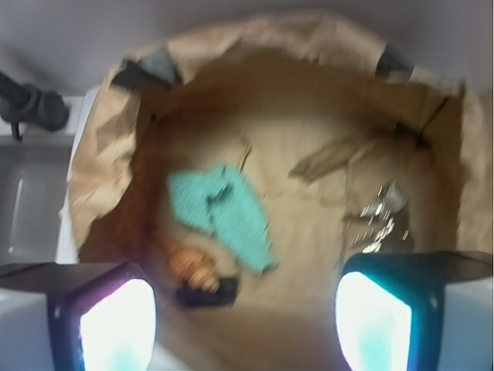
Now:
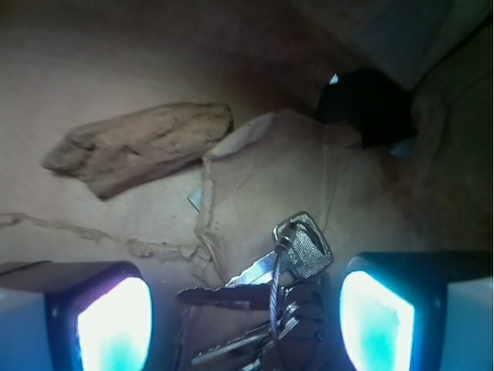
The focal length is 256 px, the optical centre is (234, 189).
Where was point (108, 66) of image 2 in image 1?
[301, 131]
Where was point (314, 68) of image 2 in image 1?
[391, 114]
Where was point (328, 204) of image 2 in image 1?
[405, 176]
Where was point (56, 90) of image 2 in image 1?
[284, 144]
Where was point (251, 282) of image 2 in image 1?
[371, 212]
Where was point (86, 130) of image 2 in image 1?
[305, 160]
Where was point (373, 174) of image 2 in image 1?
[424, 161]
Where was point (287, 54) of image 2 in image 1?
[377, 111]
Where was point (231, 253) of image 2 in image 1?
[361, 200]
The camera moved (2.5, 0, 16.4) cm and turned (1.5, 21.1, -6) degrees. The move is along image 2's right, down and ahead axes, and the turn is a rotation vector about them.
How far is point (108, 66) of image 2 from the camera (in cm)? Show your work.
Match in image 1: (301, 131)
Lens distortion: too large to triangulate
Depth: about 9.7 cm
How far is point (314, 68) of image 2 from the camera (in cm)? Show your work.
Match in image 1: (391, 114)
Lens distortion: too large to triangulate
Depth: about 10.9 cm
